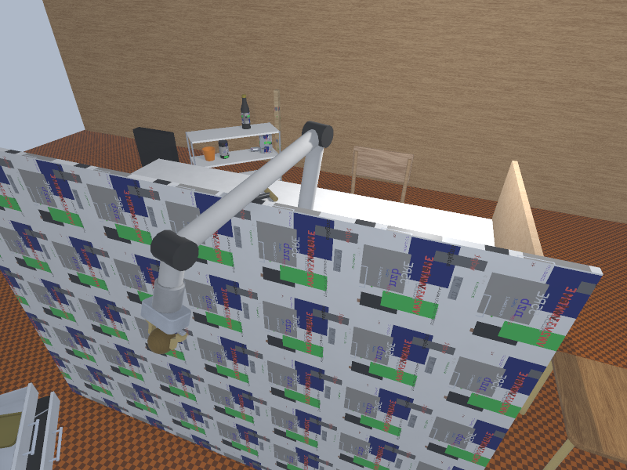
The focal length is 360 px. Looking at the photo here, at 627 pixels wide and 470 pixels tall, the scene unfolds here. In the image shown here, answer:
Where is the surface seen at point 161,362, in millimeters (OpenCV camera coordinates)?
(-583, 487, 1394)

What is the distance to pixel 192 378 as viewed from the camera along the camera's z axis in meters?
1.378

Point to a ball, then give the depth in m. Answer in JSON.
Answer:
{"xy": [159, 341], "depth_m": 0.747}

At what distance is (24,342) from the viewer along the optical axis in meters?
2.161

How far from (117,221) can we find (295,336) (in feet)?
1.967

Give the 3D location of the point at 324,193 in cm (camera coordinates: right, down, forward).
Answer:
(5.3, -20.5, 181.4)

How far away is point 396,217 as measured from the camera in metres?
1.642

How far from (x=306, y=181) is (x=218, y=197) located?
0.906 ft

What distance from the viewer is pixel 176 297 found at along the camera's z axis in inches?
28.19

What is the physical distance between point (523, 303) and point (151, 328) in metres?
0.768

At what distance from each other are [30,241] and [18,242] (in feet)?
0.235

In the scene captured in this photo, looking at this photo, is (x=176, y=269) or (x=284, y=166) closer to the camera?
(x=176, y=269)

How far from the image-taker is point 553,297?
2.297 ft

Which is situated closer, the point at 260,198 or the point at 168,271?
the point at 168,271

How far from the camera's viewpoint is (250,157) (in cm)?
266.4

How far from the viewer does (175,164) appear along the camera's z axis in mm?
2073

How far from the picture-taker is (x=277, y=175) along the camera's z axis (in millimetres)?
867
